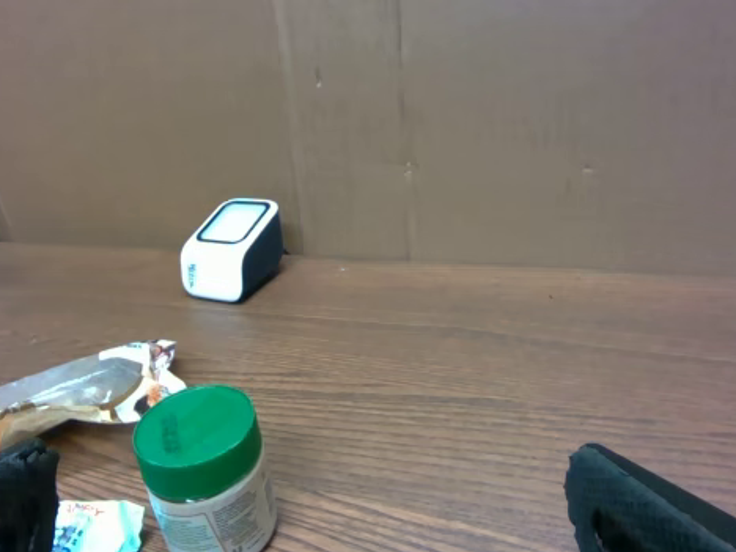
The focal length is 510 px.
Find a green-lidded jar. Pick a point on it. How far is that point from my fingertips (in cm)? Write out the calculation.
Where the fingertips would meet: pixel (323, 468), depth ~ 9.5 cm
Green-lidded jar: pixel (197, 437), depth ~ 26.4 cm
Ahead = object depth - fingertip depth = 26.4 - 9.5 = 16.9 cm
Right of the fingertips ~ -6.5 cm
Down from the fingertips ~ 4.7 cm
Straight-line distance = sqrt(ahead**2 + right**2 + down**2) = sqrt(16.9**2 + (-6.5)**2 + 4.7**2) = 18.7 cm
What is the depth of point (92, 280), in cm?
71.2
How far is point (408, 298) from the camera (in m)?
0.560
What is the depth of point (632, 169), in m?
0.518
